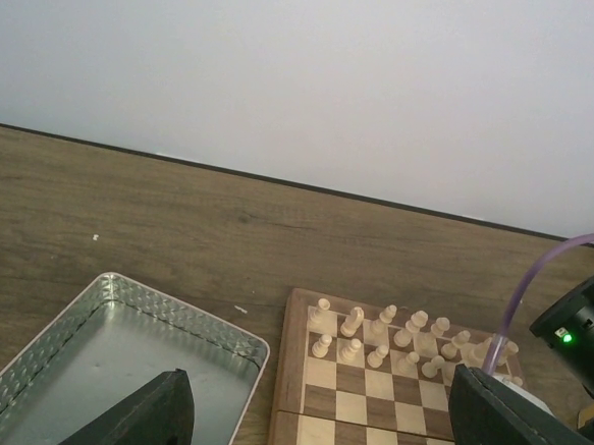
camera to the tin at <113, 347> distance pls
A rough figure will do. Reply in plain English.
0.37 m from the camera.
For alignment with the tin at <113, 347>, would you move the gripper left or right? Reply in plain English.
Left.
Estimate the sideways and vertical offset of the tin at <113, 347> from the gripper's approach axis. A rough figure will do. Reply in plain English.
The gripper should go 0.19 m left and 0.17 m down.
